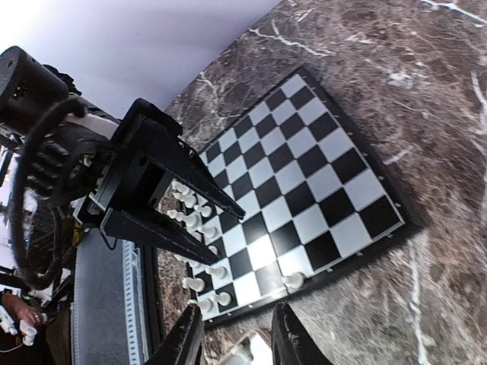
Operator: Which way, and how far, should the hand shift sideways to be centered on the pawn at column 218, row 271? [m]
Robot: Maybe 0.022 meters to the left.
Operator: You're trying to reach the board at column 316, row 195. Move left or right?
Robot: Right, judging by the image.
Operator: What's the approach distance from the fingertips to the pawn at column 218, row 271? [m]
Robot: Approx. 0.162 meters.
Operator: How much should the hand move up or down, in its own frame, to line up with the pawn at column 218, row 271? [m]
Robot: For the arm to point straight at the pawn at column 218, row 271, its up/down shift in the gripper's own frame is 0.137 meters down.
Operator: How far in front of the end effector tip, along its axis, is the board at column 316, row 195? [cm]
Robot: It's 16.7 centimeters.
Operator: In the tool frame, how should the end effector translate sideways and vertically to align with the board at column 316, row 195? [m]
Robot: You'd move 0.082 meters to the right and 0.036 meters down.
